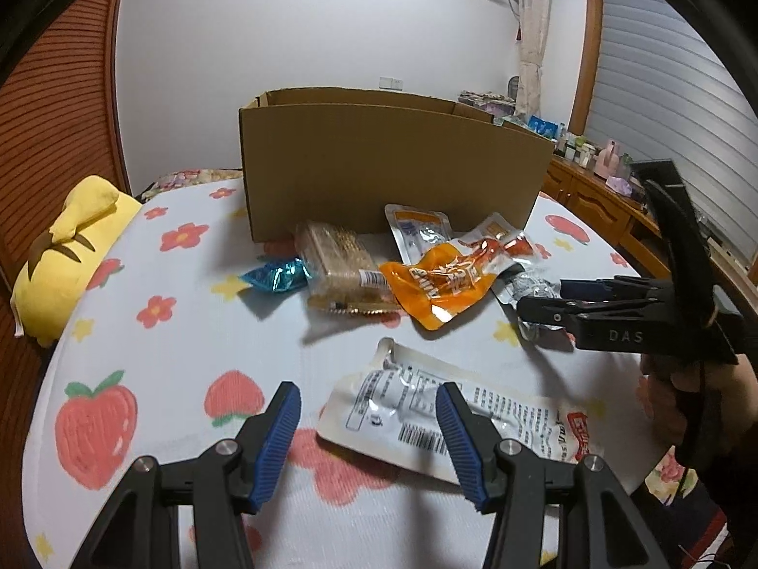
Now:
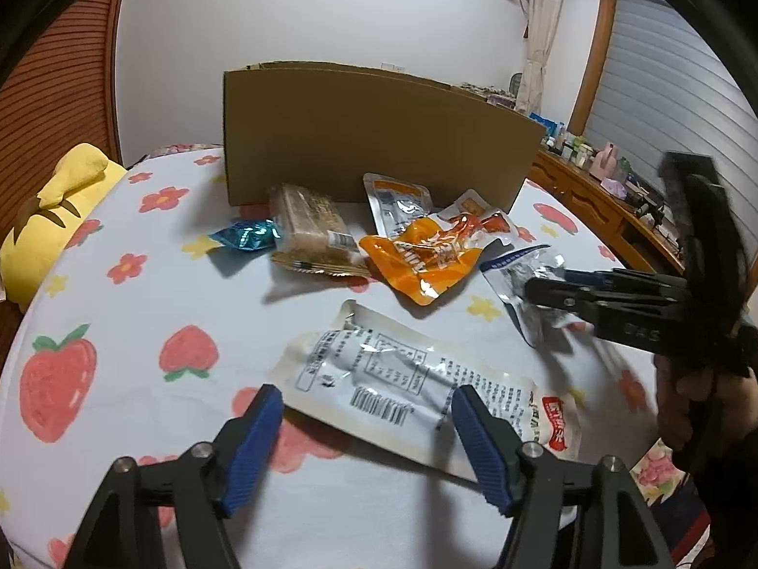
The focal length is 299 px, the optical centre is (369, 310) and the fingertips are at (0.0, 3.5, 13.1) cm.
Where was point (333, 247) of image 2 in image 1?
[366, 286]
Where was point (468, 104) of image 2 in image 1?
[477, 129]
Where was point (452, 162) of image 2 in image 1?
[468, 187]
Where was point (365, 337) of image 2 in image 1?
[407, 375]
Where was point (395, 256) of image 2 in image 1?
[410, 283]
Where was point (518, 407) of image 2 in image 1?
[546, 426]
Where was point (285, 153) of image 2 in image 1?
[306, 189]
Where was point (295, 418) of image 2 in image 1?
[346, 455]
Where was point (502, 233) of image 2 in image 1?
[524, 256]
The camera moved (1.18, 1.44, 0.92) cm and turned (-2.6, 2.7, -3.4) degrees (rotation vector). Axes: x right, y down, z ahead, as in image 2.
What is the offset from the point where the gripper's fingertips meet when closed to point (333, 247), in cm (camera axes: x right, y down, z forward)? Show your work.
Match in image 1: (366, 286)
Lens distortion: small
Corrected for the turn = (366, 286) rotated by (2.6, -2.7, 3.4) degrees = (354, 272)
Shift in y = 272 − 247 = 25 px
Pixels from centre = 272 − 310 = -38 px
Depth = (focal length × move down − pixels from centre × move ahead) / shift = (299 × 1.44 − (-38) × 0.92) / 25 = (430.56 − (-34.96)) / 25 = 465.52 / 25 = 18.6 cm
Right of the camera = (x − centre x) × depth / focal length = (333 − 369) × 18.6 / 299 = -2.2 cm
Down from the camera = (y − centre y) × depth / focal length = (247 − 310) × 18.6 / 299 = -3.9 cm
From the fingertips = (right, down, depth) − fingertips = (-2.2, -3.9, 18.6) − (0.0, 3.5, 13.1) = (-2.2, -7.4, 5.5) cm
Between the fingers? no
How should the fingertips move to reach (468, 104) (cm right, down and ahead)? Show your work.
Match in image 1: (477, 129)
Lens distortion: too large to triangulate
Depth by eye ≈ 20.1 cm
Right of the camera ≈ 8.5 cm
Down from the camera ≈ -17.6 cm
From the fingertips = (right, down, depth) − fingertips = (8.5, -17.6, 20.1) − (0.0, 3.5, 13.1) = (8.5, -21.1, 7.0) cm
Between the fingers? no
